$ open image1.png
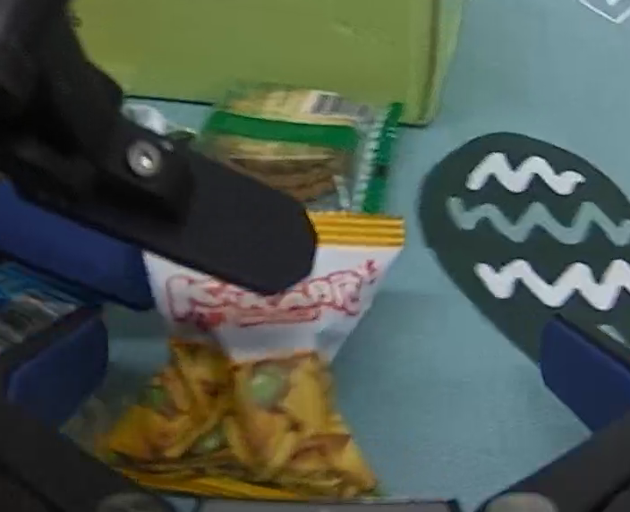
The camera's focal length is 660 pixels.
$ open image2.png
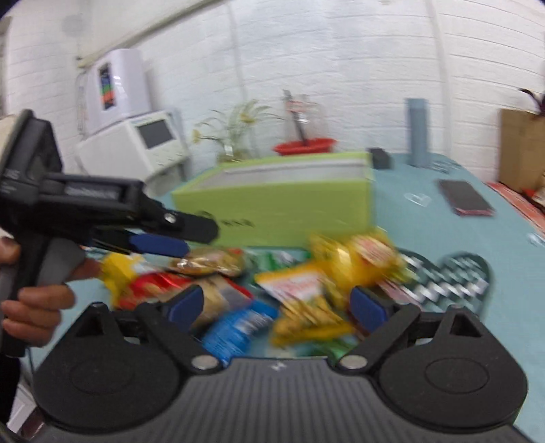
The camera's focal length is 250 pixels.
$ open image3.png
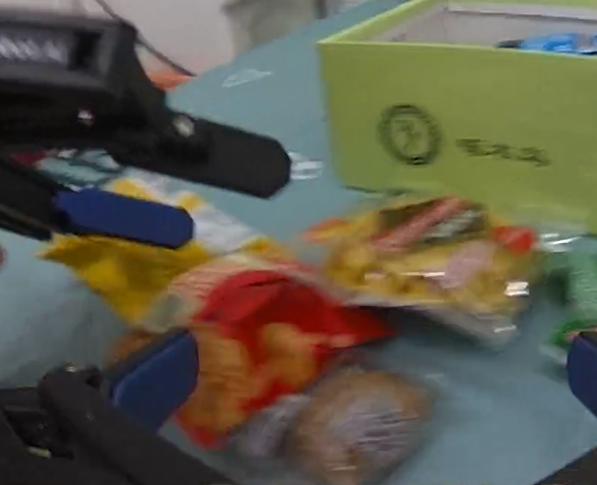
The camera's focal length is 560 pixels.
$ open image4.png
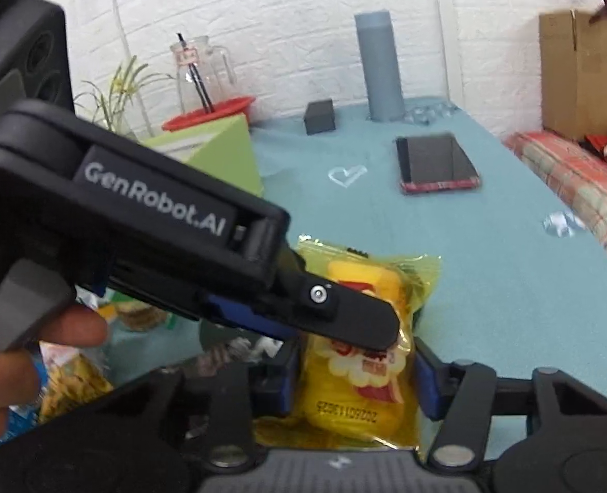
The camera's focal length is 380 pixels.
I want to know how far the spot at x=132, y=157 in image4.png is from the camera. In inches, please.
2.7
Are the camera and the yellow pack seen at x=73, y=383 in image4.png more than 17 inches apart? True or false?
False.
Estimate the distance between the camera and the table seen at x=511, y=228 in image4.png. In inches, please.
10.3
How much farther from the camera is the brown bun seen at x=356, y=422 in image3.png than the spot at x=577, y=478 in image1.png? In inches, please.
4.1
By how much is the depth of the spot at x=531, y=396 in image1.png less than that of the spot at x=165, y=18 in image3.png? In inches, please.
27.4
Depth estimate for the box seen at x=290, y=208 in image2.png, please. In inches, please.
12.2
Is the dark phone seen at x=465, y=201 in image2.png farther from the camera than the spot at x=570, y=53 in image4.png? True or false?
False.
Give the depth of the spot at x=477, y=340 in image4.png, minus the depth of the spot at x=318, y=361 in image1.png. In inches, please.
1.7
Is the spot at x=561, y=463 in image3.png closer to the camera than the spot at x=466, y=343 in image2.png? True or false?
False.
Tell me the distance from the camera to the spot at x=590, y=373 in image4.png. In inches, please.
5.6
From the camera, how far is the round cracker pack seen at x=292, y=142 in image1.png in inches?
8.7
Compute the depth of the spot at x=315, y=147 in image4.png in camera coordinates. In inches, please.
21.3
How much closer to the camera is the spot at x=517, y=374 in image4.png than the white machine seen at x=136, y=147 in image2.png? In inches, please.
22.1
